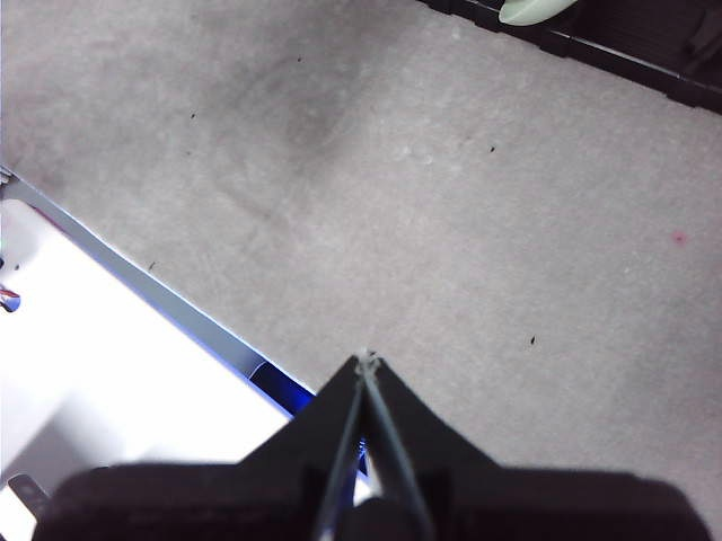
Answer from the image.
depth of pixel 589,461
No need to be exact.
14 in

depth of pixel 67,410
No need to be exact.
18 in

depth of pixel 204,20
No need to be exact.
21 in

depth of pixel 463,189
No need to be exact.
17 in

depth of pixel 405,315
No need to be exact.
16 in

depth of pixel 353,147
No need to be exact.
18 in

